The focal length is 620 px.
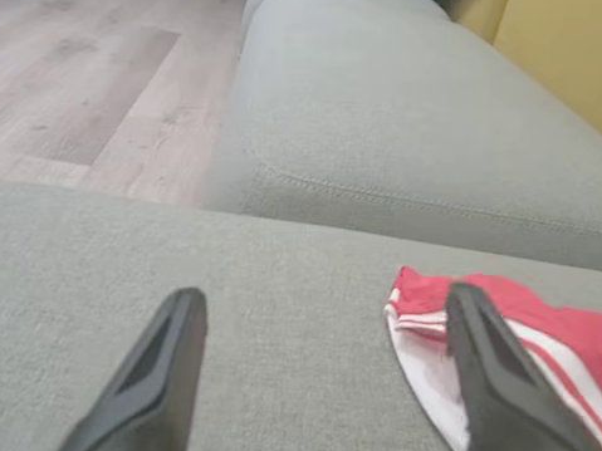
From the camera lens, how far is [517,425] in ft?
0.24

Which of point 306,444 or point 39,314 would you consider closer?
point 306,444

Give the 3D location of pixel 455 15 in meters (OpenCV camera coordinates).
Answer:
(0.456, -0.617, 1.814)

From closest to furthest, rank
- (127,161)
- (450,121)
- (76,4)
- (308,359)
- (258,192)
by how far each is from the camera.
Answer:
(308,359) → (258,192) → (450,121) → (127,161) → (76,4)

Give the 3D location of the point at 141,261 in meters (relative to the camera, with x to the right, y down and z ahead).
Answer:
(-0.090, 0.021, 0.350)

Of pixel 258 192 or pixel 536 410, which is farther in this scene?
pixel 258 192

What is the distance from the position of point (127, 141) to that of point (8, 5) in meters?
1.18

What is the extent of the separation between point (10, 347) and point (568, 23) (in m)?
1.22

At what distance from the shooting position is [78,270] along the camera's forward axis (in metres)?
0.33

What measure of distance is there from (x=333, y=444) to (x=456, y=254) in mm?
222

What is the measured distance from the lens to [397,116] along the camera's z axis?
70.8 cm

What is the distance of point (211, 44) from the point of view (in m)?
2.22

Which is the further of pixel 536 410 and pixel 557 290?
pixel 557 290

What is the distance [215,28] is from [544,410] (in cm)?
255.6

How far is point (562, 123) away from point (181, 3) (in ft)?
7.42

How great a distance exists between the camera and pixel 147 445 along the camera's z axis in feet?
0.24

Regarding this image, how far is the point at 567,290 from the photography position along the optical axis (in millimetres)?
409

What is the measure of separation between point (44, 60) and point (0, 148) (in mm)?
604

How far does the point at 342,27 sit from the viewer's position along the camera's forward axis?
42.58 inches

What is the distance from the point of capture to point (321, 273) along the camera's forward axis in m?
0.37

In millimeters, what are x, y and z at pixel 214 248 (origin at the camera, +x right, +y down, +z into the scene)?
(-53, 14, 378)

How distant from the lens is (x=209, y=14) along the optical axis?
2.66 m

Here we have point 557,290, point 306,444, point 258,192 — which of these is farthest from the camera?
point 258,192
